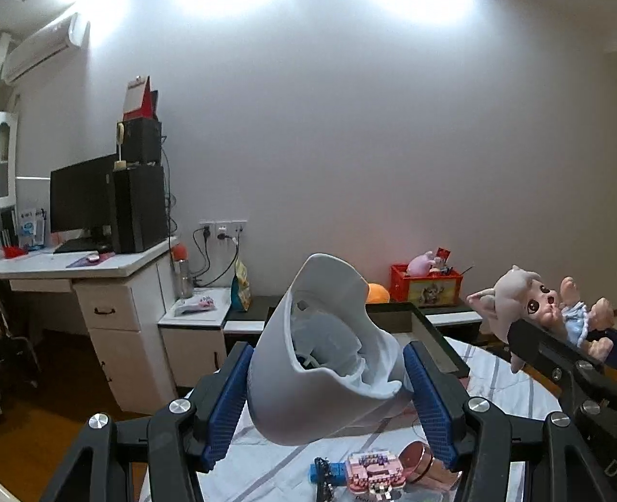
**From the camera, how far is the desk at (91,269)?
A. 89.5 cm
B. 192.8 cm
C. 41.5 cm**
A

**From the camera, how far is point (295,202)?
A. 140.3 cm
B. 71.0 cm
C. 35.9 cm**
A

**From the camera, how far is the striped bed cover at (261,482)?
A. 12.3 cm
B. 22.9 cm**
B

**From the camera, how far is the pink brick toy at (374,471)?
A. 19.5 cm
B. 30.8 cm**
A

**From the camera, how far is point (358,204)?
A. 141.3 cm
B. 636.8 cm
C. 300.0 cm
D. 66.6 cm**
A

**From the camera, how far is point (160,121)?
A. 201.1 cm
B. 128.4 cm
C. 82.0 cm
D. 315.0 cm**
B

